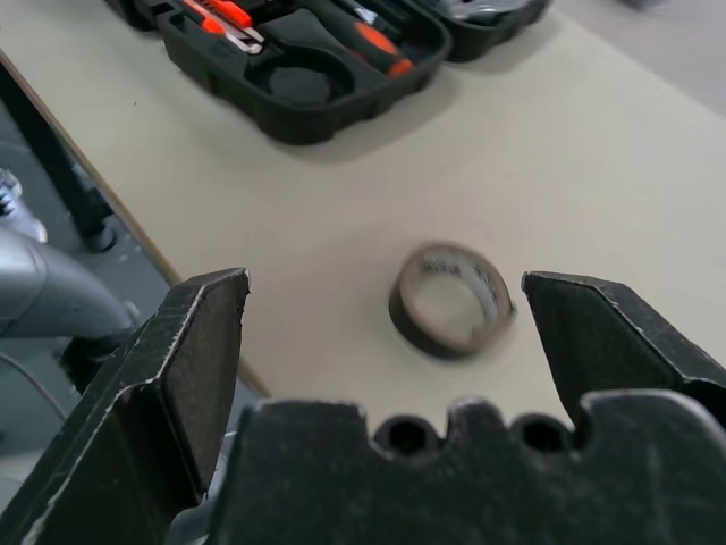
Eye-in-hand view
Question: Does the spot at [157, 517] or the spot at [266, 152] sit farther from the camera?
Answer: spot at [266, 152]

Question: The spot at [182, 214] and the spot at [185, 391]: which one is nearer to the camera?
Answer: spot at [185, 391]

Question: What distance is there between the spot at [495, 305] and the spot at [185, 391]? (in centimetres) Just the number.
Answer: 15.3

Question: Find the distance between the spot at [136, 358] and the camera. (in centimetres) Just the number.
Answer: 6.1

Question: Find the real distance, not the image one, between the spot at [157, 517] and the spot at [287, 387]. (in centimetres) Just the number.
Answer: 10.8

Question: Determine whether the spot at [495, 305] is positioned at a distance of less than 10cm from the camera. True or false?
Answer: false

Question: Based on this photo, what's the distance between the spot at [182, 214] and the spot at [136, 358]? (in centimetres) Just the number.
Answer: 15.6

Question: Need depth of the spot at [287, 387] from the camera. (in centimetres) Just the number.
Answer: 16.9

